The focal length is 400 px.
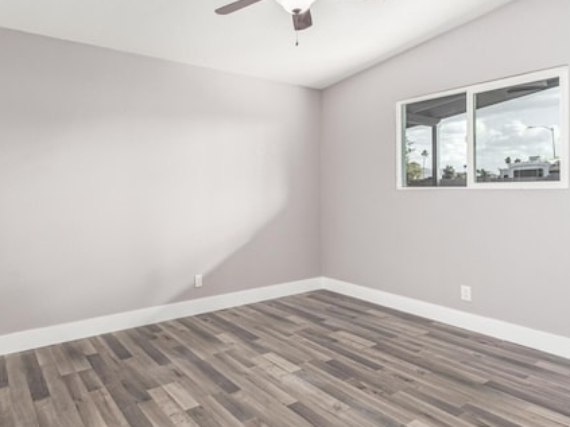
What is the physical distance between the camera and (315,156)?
5295 millimetres

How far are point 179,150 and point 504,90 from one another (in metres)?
3.03

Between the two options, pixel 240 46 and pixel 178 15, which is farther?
pixel 240 46

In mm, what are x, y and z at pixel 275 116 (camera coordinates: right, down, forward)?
(-127, -1183, 4823)

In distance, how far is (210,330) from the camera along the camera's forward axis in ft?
12.3

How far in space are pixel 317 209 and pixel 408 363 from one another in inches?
97.5

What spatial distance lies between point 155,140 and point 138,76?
63cm

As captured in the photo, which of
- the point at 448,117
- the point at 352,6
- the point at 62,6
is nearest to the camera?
the point at 62,6

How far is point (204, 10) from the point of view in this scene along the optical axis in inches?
119

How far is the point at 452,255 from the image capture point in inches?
160

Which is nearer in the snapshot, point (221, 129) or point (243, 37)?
point (243, 37)

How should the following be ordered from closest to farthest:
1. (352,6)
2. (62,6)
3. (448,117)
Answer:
(62,6) → (352,6) → (448,117)

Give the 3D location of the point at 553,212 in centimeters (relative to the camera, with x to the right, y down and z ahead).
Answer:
(212, -3, 346)

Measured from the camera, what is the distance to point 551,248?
137 inches

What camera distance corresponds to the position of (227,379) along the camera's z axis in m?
2.83

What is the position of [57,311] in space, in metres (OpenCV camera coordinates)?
(-1.93, 0.83, 3.30)

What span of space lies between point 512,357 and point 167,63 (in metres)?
3.93

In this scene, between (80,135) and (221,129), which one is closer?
(80,135)

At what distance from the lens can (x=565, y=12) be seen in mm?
3280

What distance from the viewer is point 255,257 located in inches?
185

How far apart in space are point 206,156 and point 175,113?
556mm

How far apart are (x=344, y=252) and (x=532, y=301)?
2.01 metres

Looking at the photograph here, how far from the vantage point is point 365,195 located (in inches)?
189
